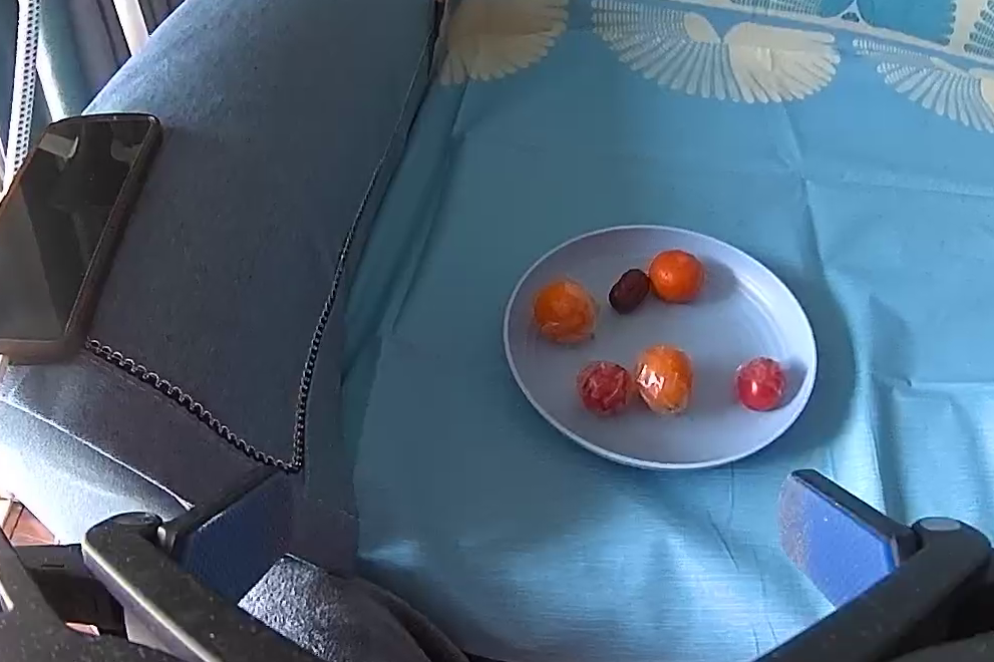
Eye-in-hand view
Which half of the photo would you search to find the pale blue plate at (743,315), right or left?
Right
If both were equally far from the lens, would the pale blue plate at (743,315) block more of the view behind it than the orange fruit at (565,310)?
Yes
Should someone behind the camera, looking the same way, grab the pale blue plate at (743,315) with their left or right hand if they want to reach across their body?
Left
